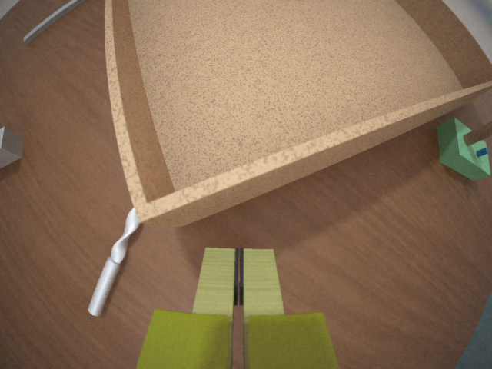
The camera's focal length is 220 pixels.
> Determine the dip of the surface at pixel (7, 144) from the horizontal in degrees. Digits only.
90
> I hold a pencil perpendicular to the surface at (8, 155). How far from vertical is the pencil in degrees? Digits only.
89
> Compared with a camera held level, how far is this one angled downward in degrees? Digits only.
77
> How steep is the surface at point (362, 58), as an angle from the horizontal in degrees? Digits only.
0
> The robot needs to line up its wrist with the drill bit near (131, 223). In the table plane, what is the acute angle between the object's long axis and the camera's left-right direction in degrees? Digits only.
63
